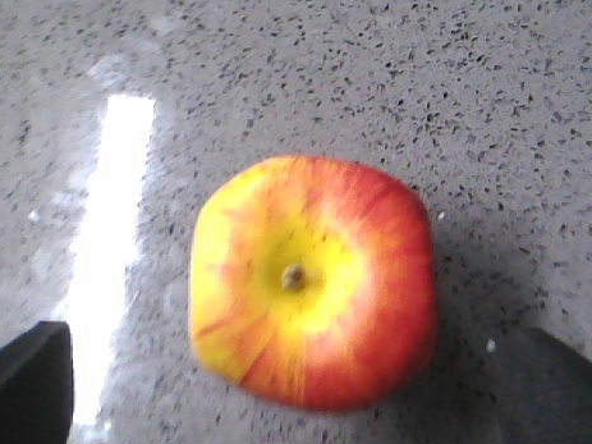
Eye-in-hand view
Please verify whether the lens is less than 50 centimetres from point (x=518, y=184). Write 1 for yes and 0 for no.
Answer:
1
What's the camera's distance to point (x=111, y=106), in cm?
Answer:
23.8 centimetres
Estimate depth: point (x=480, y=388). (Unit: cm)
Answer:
19.9 centimetres
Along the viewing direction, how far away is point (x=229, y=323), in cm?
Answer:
15.1 centimetres
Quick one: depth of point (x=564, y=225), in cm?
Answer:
20.5 centimetres
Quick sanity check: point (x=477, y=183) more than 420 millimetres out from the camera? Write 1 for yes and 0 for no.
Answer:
0
